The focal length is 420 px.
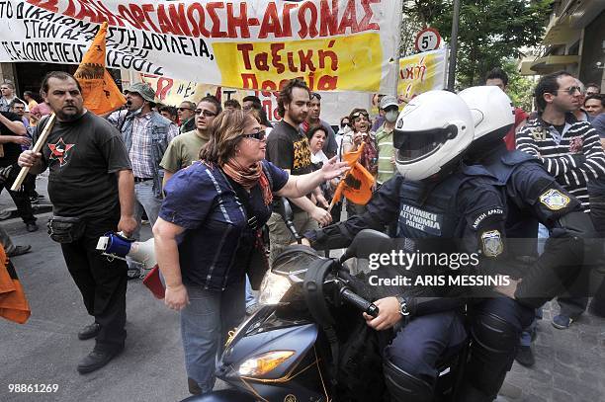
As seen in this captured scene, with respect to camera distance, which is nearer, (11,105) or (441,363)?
(441,363)

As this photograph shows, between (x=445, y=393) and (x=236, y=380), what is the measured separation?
36.6 inches

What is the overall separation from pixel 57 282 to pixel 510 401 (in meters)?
4.44

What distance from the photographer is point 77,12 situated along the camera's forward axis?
3.82 meters

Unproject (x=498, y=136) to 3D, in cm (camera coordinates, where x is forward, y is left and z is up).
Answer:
(228, -105, 34)

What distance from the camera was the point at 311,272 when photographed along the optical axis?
60.0 inches

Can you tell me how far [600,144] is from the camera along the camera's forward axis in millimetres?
3312

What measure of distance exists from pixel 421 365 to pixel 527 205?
999mm

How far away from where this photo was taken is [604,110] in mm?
5531

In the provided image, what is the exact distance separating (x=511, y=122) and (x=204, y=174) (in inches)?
65.9

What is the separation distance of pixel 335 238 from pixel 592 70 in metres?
18.4

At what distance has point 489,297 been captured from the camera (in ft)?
6.12

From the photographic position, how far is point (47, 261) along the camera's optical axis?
5.24 meters

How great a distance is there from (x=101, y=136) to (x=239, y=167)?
155 cm

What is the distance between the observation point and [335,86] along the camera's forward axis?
3.98 metres

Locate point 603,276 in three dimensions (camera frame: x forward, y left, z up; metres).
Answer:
(4.11, -2.91, -0.73)

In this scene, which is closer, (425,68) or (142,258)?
(142,258)

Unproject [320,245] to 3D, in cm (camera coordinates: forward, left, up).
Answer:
(216, -9, -23)

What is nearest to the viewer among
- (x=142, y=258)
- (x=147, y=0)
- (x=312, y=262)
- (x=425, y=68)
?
(x=312, y=262)

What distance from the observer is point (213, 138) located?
2131mm

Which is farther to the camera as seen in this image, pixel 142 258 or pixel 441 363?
pixel 142 258

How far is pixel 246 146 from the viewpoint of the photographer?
2.09 m

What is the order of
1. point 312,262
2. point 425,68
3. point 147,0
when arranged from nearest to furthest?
point 312,262
point 147,0
point 425,68
